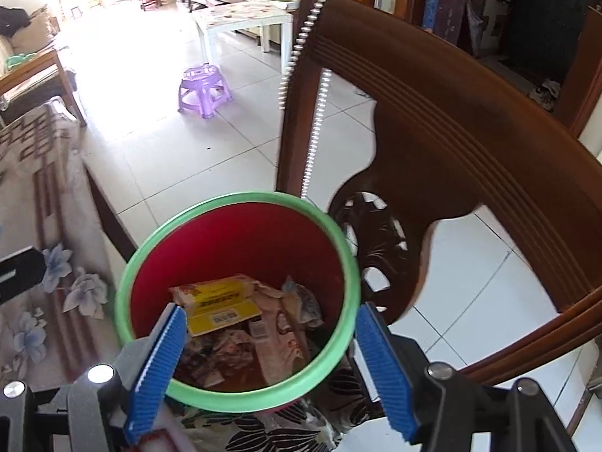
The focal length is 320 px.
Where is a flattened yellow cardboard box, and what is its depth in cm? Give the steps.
Position in the image: (216, 303)
Opposite edges: (214, 280), (223, 328)
Apparent size = sqrt((223 - 214)^2 + (328 - 280)^2) = 49 px
Real size: about 6.5 cm
Depth = focal length * real size / apparent size = 320 * 6.5 / 49 = 42.4 cm
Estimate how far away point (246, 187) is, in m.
1.39
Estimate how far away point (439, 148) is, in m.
0.23
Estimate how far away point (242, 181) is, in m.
1.41
